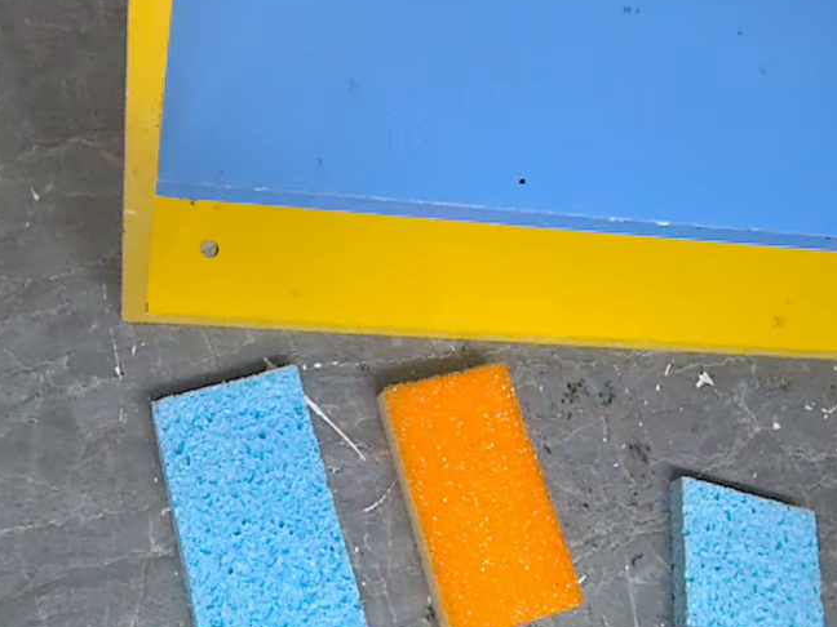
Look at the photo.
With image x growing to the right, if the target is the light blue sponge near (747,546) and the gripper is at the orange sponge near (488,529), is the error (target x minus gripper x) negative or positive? positive
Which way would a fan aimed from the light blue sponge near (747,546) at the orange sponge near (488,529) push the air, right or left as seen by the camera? left
